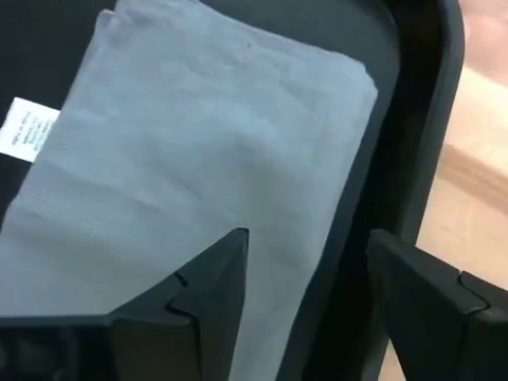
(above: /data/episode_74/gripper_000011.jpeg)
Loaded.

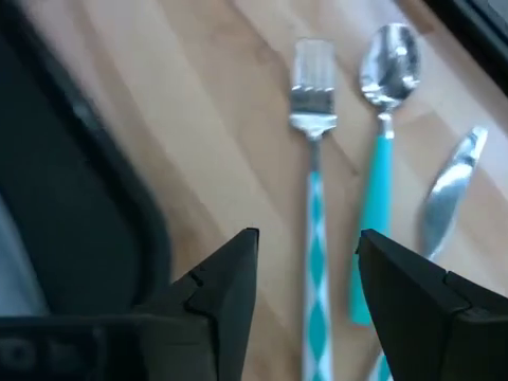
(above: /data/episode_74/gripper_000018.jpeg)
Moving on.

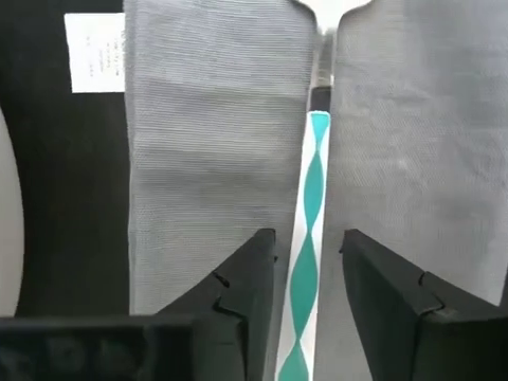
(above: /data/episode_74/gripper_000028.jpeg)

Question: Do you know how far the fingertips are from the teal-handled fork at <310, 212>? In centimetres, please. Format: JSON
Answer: {"result_cm": 1.3}

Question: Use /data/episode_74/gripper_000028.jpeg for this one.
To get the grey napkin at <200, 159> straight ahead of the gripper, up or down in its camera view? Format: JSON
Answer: {"result": "up"}

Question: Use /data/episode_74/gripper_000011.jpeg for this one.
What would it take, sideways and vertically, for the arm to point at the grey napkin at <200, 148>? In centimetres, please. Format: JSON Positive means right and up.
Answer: {"right_cm": -4.4, "up_cm": 2.1}

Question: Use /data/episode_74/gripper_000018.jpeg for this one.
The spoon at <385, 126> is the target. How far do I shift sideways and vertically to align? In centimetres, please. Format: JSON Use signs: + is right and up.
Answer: {"right_cm": 5.8, "up_cm": 1.5}

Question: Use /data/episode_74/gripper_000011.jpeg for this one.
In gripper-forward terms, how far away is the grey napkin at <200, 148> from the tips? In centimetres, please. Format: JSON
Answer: {"result_cm": 4.4}

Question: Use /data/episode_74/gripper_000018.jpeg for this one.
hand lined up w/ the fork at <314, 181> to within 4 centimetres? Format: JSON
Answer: {"result": true}

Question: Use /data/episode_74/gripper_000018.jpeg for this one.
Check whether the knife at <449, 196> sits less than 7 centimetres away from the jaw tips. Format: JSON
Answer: {"result": false}

